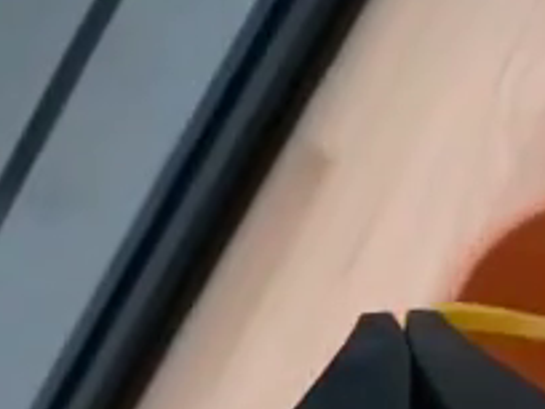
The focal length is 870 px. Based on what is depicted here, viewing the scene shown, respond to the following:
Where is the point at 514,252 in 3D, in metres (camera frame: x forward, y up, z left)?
(0.150, -0.008, -0.043)

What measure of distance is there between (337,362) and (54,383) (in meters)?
0.186

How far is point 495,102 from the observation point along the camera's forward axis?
0.707ft

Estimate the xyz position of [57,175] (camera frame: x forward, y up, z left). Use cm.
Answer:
(160.8, 5.3, 38.8)

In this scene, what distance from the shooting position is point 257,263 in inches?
9.72

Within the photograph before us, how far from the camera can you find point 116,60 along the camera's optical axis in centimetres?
158.2

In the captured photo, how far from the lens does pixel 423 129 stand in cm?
22.6

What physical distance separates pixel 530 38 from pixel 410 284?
69 mm

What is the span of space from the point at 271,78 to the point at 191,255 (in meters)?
0.055

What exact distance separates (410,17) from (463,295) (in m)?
0.108

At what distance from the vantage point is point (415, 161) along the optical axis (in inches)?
8.86

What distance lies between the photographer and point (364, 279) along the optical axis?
226 mm

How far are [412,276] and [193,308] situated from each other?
0.233ft

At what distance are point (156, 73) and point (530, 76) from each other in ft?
4.404

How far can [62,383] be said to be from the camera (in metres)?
0.255

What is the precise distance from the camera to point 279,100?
0.800 feet

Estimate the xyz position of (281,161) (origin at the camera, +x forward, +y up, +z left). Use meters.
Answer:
(0.250, 0.012, -0.003)

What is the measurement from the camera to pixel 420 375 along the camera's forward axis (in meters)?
0.085
